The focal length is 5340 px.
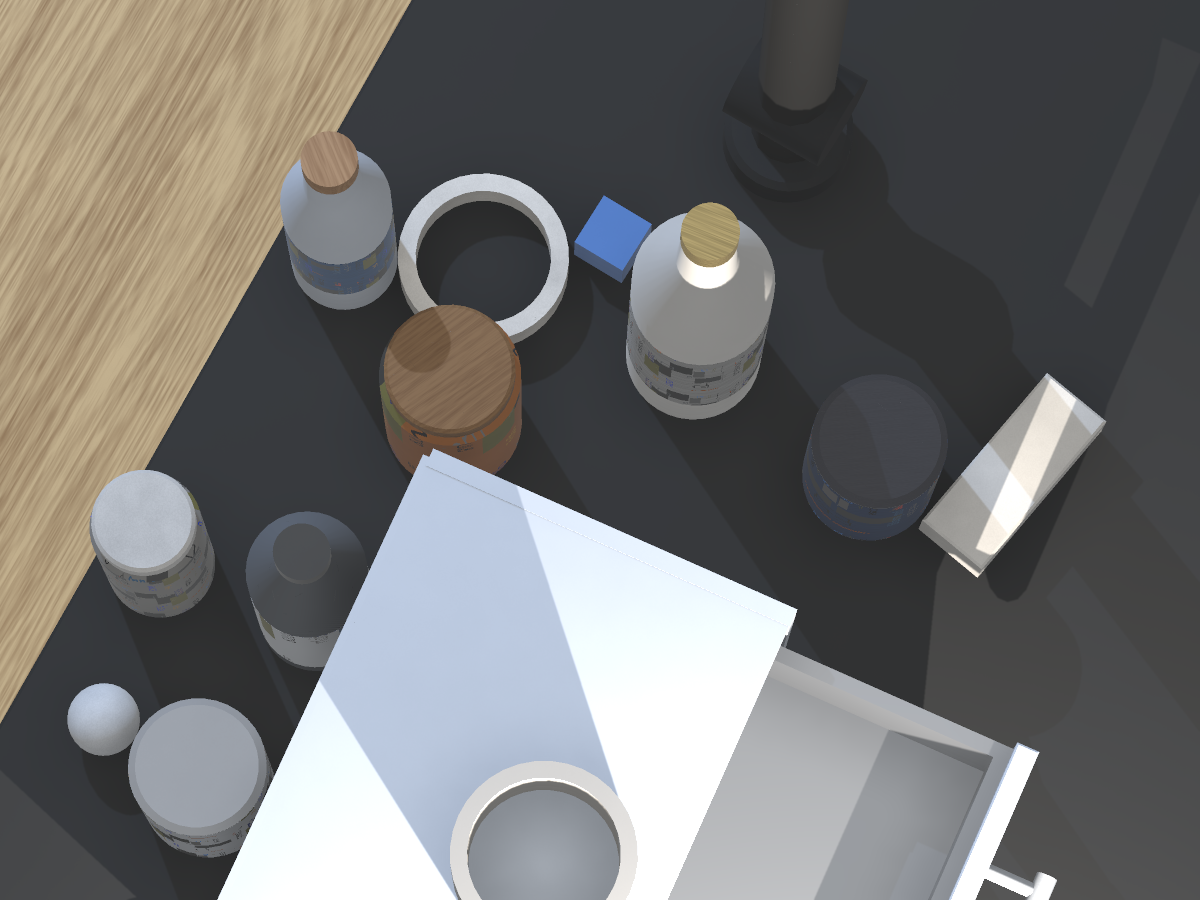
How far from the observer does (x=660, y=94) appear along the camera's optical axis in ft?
9.958

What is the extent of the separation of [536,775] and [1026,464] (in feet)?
1.469

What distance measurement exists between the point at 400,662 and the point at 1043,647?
0.446 meters

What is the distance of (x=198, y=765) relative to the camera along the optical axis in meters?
2.849

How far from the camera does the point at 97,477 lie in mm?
3798

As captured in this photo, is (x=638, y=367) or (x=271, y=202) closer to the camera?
(x=638, y=367)

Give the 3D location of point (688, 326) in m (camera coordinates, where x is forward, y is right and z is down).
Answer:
(2.801, 0.046, -0.065)

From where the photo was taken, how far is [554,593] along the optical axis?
8.883ft

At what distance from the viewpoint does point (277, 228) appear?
3834 mm

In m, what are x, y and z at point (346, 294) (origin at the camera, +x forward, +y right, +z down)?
(2.971, -0.141, -0.086)

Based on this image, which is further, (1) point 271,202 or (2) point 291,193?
(1) point 271,202

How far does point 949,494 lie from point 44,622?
1010mm

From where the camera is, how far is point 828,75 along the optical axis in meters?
2.810

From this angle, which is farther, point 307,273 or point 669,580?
point 307,273

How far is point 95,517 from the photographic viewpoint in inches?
111.74

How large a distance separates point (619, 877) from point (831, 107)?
493 mm

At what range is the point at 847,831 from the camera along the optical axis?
109.07 inches

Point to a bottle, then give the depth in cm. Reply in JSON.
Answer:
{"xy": [699, 312], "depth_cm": 278.9}
